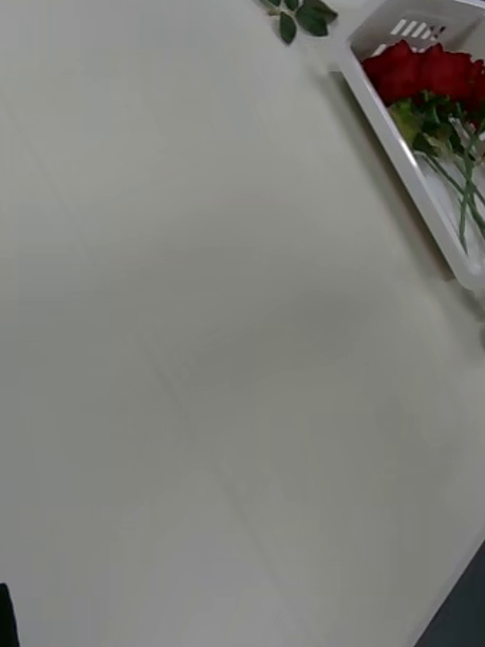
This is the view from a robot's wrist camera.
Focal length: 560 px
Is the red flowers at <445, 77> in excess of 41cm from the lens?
Yes.
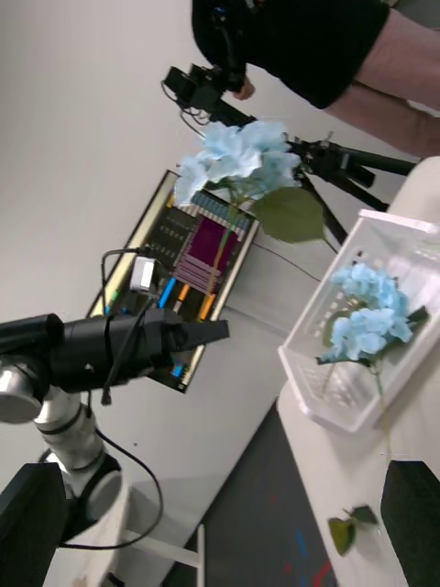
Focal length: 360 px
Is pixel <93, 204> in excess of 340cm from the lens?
No.
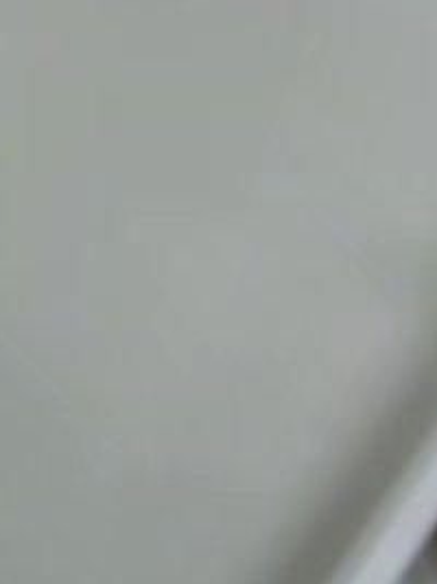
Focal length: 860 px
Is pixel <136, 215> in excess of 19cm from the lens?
Yes.
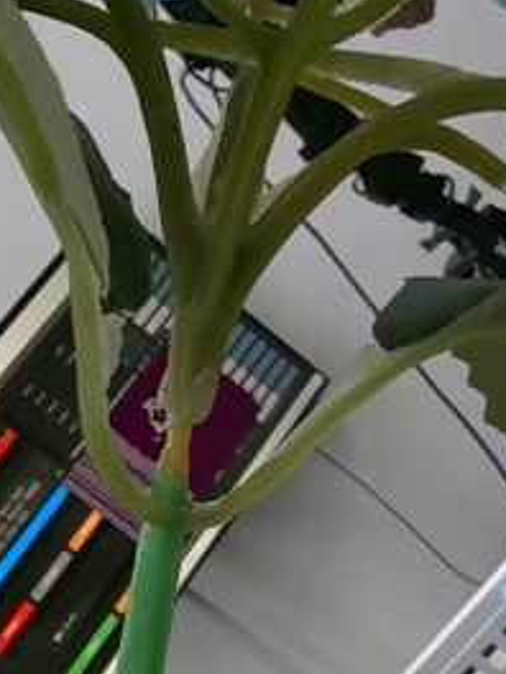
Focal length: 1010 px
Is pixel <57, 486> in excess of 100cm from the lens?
Yes.
